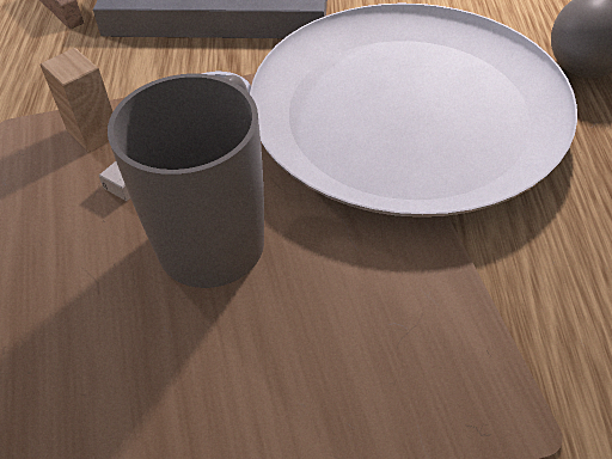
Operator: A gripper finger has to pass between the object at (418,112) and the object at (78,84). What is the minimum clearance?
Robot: 10cm
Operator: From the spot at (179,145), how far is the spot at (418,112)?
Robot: 20cm
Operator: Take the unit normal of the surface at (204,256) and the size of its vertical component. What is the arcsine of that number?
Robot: 4°
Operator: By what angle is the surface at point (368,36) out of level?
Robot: 21°
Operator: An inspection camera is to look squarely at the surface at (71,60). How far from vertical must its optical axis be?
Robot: 0°
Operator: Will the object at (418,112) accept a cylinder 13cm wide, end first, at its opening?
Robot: yes
